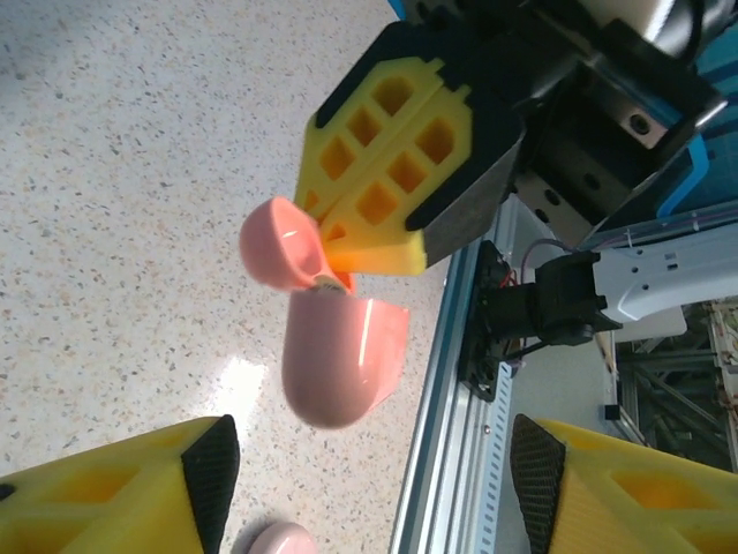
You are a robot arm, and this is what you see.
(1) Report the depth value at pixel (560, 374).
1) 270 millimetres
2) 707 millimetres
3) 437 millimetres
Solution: 2) 707 millimetres
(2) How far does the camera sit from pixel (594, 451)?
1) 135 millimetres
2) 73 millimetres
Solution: 2) 73 millimetres
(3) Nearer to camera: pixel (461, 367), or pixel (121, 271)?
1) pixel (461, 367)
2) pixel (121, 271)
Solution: 2) pixel (121, 271)
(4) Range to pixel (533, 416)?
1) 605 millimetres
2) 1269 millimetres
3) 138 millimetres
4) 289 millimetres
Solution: 1) 605 millimetres
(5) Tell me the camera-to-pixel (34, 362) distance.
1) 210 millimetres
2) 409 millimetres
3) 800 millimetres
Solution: 1) 210 millimetres
